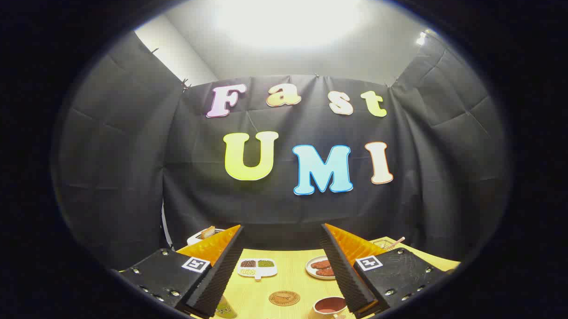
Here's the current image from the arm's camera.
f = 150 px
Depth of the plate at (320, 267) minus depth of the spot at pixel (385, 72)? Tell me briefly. That's about -114.9 centimetres.
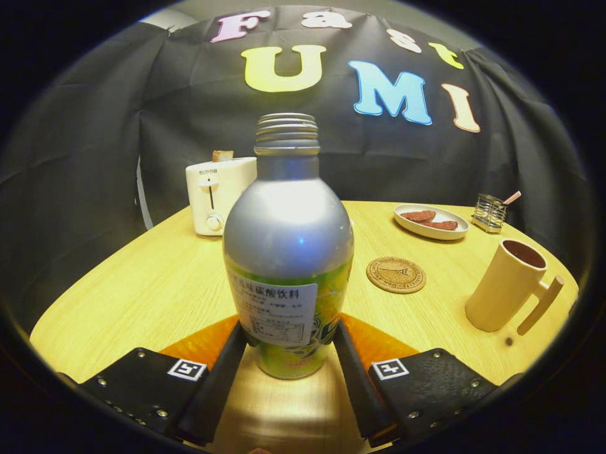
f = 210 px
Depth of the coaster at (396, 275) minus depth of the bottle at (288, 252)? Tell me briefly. That's about 17.2 centimetres.
